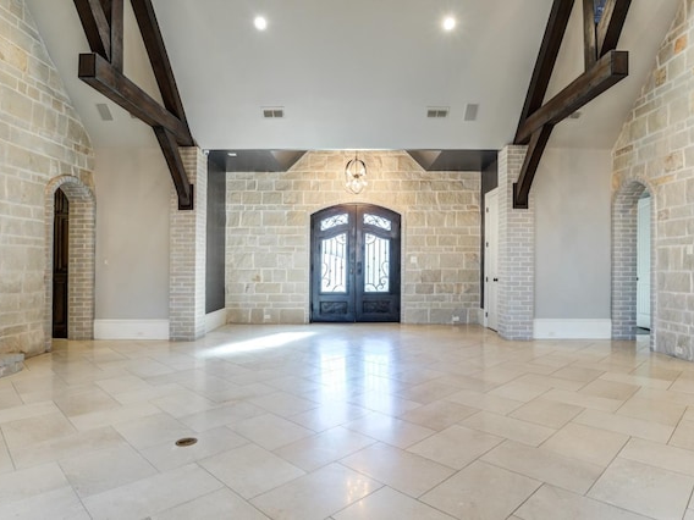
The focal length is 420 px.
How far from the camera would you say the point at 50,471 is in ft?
7.89

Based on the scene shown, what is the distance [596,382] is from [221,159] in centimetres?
652

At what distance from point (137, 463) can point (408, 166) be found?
6.91m

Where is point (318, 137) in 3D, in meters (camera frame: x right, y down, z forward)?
(-0.44, -1.90, 6.50)

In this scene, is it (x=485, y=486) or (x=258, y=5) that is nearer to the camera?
(x=485, y=486)

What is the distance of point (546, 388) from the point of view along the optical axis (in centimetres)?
396

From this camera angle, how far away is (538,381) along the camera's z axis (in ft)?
13.8

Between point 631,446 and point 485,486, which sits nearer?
point 485,486

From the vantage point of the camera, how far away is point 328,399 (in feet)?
12.1

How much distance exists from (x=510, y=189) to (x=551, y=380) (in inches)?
127

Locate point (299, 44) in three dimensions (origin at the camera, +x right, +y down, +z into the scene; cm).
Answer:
(-58, -269, 523)

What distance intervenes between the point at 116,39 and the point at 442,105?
405 cm

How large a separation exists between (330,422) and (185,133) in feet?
16.0

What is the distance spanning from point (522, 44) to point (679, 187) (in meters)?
2.62

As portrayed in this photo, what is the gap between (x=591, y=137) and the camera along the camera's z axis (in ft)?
20.7

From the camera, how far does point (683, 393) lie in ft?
12.4

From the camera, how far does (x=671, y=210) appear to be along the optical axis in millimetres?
5209

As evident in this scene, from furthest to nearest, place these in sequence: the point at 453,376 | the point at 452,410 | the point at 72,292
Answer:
the point at 72,292 > the point at 453,376 > the point at 452,410

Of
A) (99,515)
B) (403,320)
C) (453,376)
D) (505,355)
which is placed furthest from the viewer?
(403,320)

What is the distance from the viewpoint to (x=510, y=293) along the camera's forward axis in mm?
6447

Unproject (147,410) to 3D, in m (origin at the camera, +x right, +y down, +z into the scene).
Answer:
(-1.61, 1.22, 3.41)

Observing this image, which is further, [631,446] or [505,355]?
[505,355]

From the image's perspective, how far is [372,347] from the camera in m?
5.98
